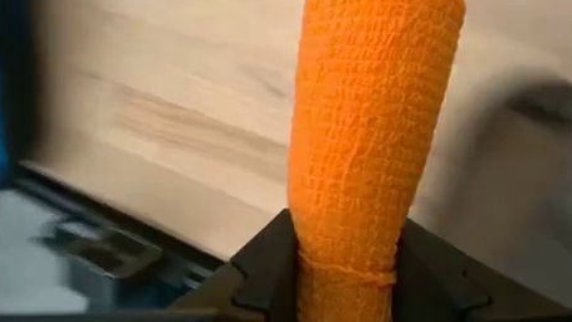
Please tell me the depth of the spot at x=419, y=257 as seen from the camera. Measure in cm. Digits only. 7.6
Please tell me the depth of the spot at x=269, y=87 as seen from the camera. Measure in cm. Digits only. 25.8
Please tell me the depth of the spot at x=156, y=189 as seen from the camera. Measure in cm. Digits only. 30.5
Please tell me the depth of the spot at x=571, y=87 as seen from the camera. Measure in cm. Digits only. 19.6
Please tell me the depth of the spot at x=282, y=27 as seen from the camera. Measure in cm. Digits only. 24.9
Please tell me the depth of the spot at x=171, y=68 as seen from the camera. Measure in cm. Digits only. 28.3
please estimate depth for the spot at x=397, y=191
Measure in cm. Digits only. 8.2
